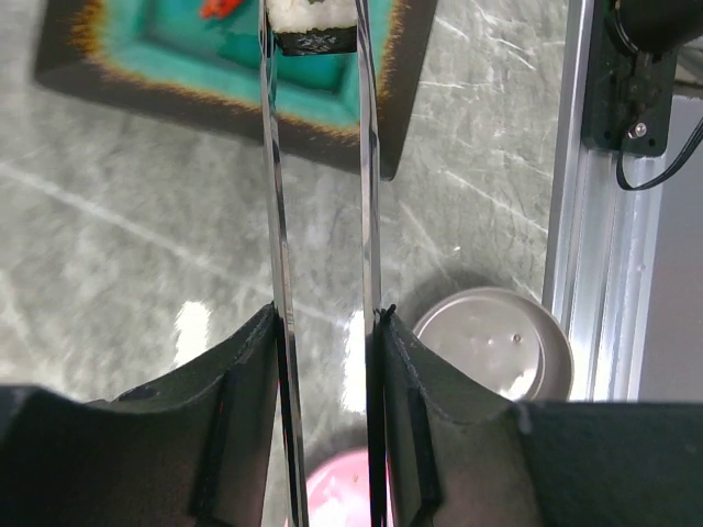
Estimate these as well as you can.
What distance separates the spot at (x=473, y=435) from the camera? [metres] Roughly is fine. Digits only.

0.04

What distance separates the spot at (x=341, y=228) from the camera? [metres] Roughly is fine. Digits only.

0.29

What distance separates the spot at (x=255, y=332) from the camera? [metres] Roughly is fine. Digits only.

0.12

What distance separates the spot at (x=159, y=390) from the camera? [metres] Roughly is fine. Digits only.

0.08

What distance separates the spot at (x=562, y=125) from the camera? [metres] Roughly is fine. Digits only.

0.32

